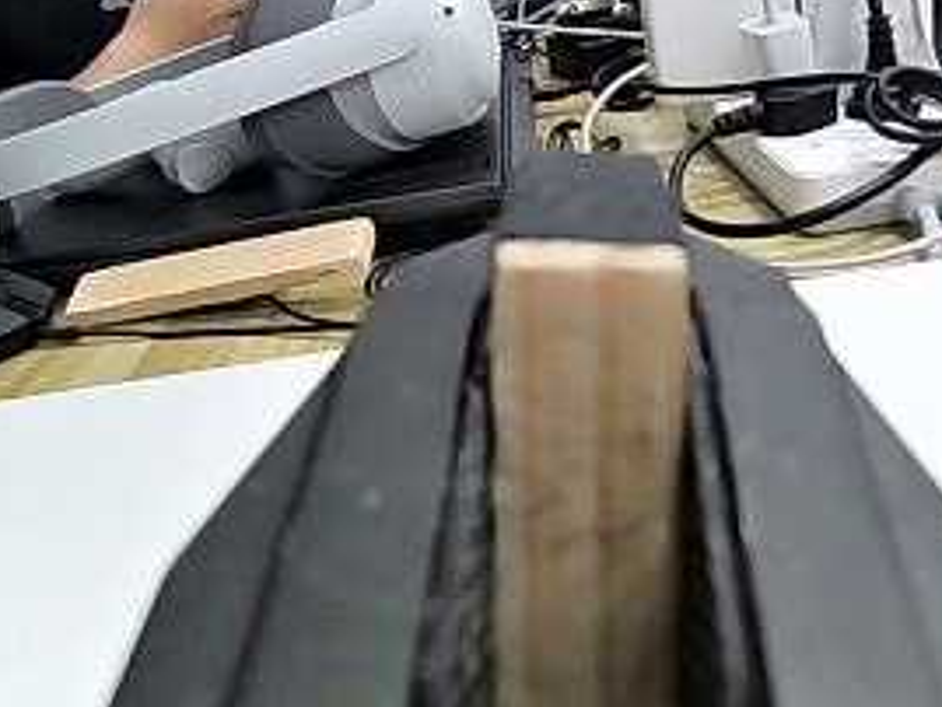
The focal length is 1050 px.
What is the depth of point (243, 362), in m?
0.39
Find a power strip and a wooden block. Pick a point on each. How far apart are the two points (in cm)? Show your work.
Power strip: pixel (803, 173), depth ≈ 42.4 cm
Wooden block: pixel (330, 257), depth ≈ 41.2 cm
Gap in the image plane ≈ 19.0 cm
Depth gap = 42.4 - 41.2 = 1.2 cm
Total distance = √(gap in the image plane² + depth gap²) = √(19.0² + 1.2²) = 19.0 cm
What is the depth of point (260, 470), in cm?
6.8
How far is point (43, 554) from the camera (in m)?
0.28
